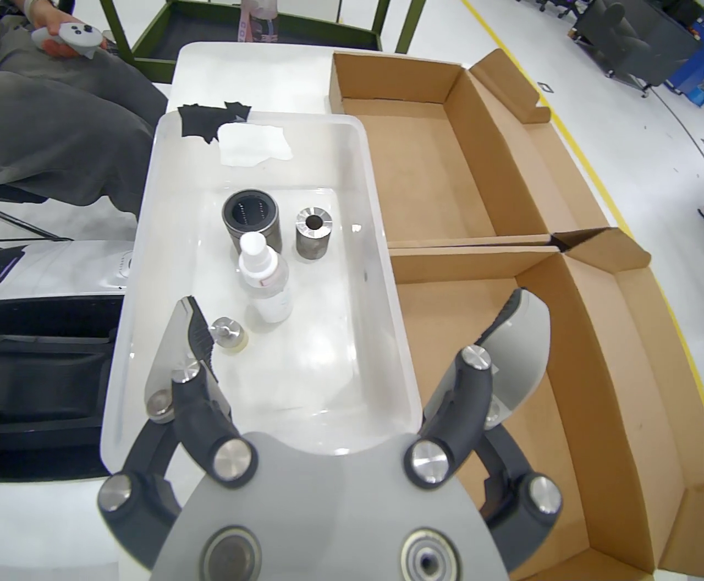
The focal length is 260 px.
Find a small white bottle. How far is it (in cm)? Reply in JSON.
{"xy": [265, 271], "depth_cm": 18.2}
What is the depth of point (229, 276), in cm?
29.0
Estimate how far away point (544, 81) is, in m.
1.873
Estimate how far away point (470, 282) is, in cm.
32.8
